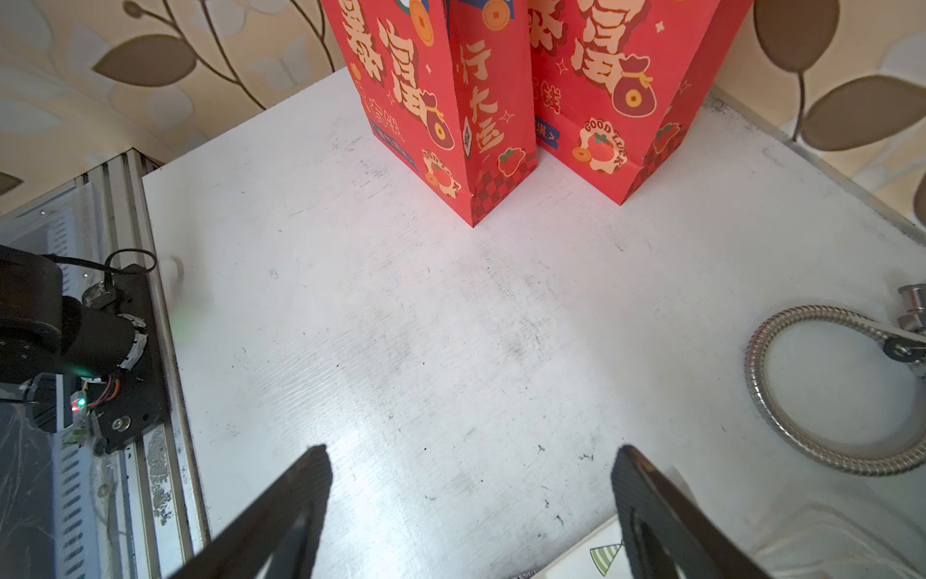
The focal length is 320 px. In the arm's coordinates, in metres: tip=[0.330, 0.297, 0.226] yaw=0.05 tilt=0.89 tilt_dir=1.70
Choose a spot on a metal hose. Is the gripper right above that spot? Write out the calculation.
Metal hose: at (811, 312)
Going straight down, the gripper lands at: (494, 451)
Gap right in the image ≈ 0.283 m
Gap up in the image ≈ 0.106 m
Image right, in the arm's axes = (cos(yaw), sin(yaw)) = (cos(0.05), sin(0.05)) = (0.999, 0.050)
Image up, in the arm's axes = (-sin(yaw), cos(yaw)) = (-0.050, 0.999)
Move = gap right × image right + gap up × image up = 0.283 × (0.999, 0.050) + 0.106 × (-0.050, 0.999) = (0.277, 0.120) m
Goal = tip + move = (0.330, 0.297) + (0.277, 0.120) = (0.607, 0.417) m
Distance to move = √(0.277² + 0.120²) = 0.302 m
Lined up (within 0.02 m)? 0.302 ≥ 0.02, so no
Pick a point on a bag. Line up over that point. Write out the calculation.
Bag: at (442, 79)
Going straight down, the gripper lands at: (494, 451)
Gap right in the image ≈ -0.029 m
Gap up in the image ≈ 0.237 m
Image right, in the arm's axes = (cos(yaw), sin(yaw)) = (cos(0.05), sin(0.05)) = (0.999, 0.050)
Image up, in the arm's axes = (-sin(yaw), cos(yaw)) = (-0.050, 0.999)
Move = gap right × image right + gap up × image up = -0.029 × (0.999, 0.050) + 0.237 × (-0.050, 0.999) = (-0.041, 0.235) m
Goal = tip + move = (0.330, 0.297) + (-0.041, 0.235) = (0.289, 0.532) m
Distance to move = √((-0.041)² + 0.235²) = 0.239 m
Lined up already (within 0.02 m)? 0.239 ≥ 0.02, so no
